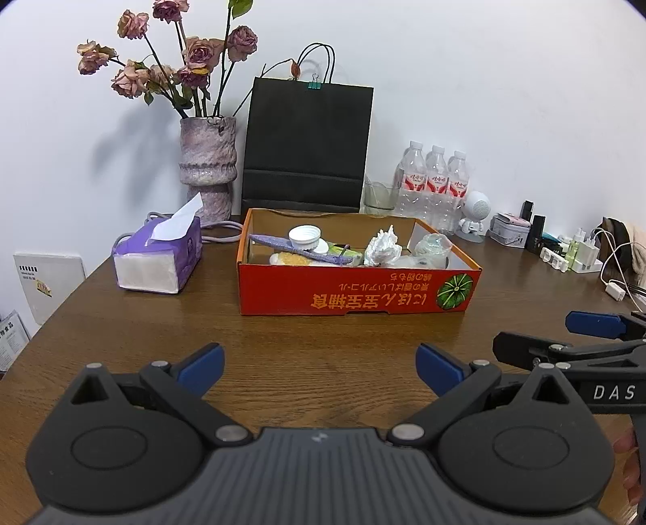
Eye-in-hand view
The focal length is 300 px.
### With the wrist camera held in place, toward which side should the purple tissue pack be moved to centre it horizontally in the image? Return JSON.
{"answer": "right"}

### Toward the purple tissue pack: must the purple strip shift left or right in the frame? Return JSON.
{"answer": "left"}

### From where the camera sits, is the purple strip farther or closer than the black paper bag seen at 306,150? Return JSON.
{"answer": "closer"}

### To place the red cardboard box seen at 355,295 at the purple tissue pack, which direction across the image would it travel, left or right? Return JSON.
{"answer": "left"}

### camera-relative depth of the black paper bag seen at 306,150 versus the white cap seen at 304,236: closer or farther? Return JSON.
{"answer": "farther"}

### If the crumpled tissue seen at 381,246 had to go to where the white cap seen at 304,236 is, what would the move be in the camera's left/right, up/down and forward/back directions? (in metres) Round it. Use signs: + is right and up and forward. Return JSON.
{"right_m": -0.11, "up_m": 0.01, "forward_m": -0.04}

